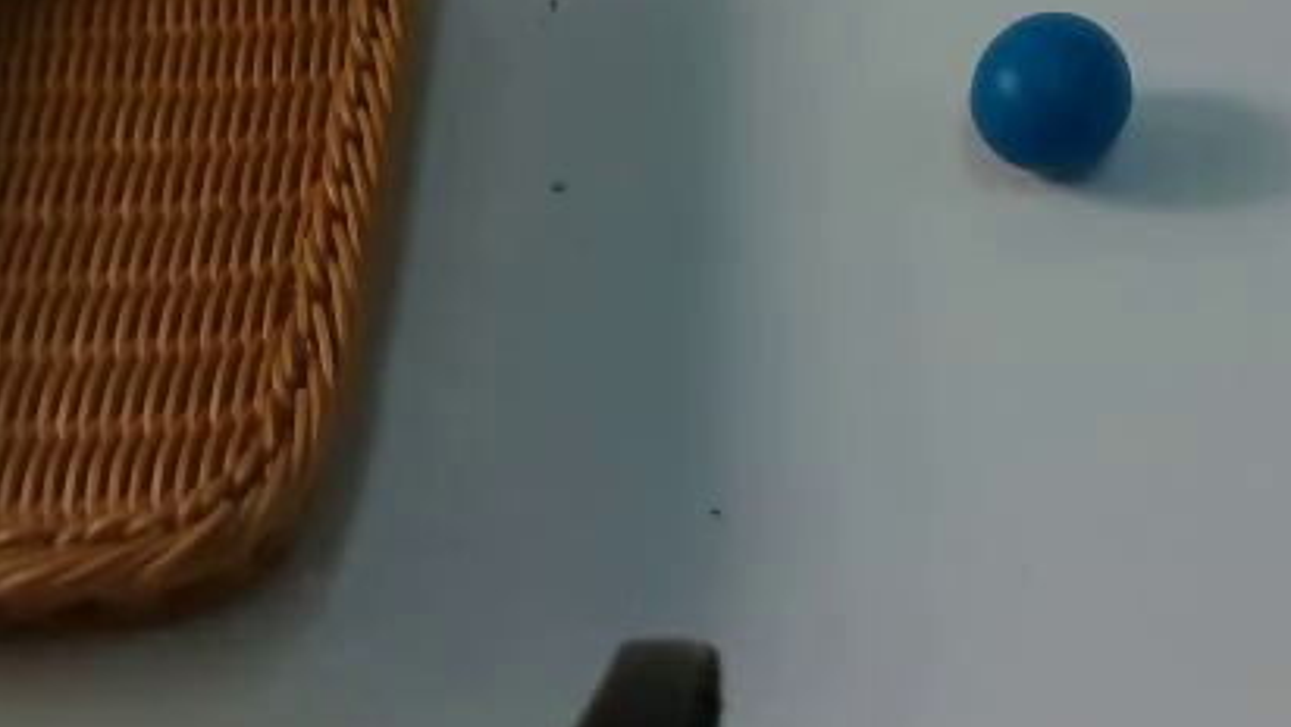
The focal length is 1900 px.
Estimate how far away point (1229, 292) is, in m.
0.475
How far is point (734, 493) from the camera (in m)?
0.450
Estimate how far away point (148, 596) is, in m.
0.442
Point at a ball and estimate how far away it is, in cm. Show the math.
Pixel: (1051, 95)
Opposite edges: (978, 56), (1124, 128)
Size in the image = √((1124 − 978)² + (128 − 56)²) = 163 px
Physical size ≈ 4.2 cm
Distance from the camera = focal length × physical size ÷ size in the image = 1900 × 4.2 ÷ 163 = 49.0 cm
